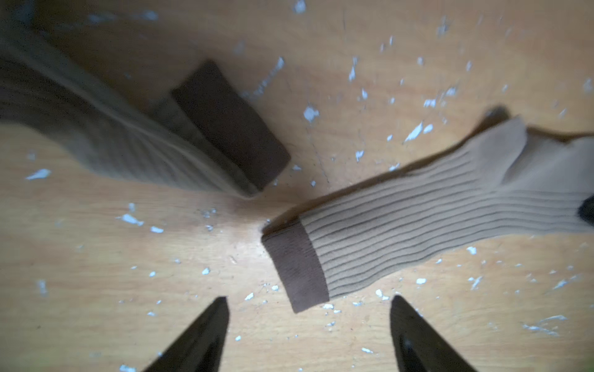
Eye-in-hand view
**Question:** is the point at (x=182, y=124) further away than 20 cm from cam
Write 1 for yes and 0 for no.
**Answer:** 0

**Question:** How far away does the point at (x=174, y=264) sit from the point where this was shot?
**Answer:** The camera is 13.7 cm from the point at (x=174, y=264).

**Question:** Estimate the distance that separates the point at (x=226, y=325) and the point at (x=64, y=346).
**Answer:** roughly 13.9 cm

